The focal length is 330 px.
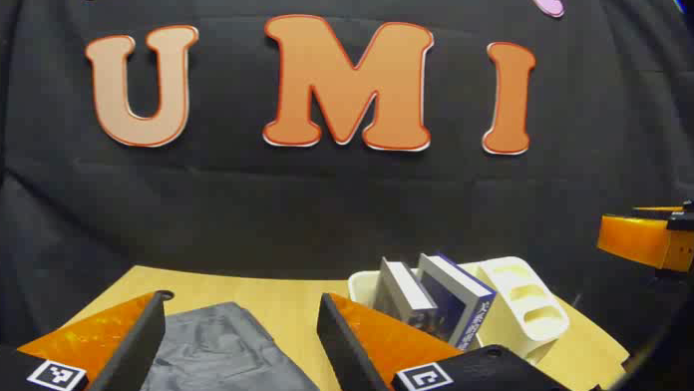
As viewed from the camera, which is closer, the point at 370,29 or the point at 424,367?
the point at 424,367

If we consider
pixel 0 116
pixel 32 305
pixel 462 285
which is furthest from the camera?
pixel 32 305

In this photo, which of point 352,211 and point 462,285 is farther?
point 352,211

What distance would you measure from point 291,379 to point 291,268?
42.0 centimetres

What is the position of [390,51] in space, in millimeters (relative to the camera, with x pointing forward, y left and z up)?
(633, -116, 344)

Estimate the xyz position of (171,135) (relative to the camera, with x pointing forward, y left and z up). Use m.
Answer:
(0.612, 0.384, 0.151)

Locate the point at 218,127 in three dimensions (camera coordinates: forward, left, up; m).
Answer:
(0.629, 0.272, 0.168)

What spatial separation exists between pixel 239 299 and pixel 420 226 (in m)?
0.493

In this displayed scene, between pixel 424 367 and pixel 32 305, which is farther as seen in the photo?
pixel 32 305

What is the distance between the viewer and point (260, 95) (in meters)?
0.622

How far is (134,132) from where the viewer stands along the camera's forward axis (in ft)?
1.944

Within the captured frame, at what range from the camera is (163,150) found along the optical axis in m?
0.624

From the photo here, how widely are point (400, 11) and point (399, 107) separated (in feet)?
0.840

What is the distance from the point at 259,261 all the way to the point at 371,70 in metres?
0.593

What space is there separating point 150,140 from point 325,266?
1.881 feet

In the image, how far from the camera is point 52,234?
621 millimetres

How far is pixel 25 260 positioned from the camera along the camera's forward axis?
57.1 centimetres

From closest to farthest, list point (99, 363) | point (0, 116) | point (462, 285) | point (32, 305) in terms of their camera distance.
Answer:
point (99, 363)
point (462, 285)
point (0, 116)
point (32, 305)

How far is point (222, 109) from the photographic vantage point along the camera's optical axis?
61.6 centimetres

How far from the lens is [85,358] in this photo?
6.4 cm

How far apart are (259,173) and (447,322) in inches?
20.21

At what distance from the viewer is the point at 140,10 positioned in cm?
49.8

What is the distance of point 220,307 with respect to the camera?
595 millimetres
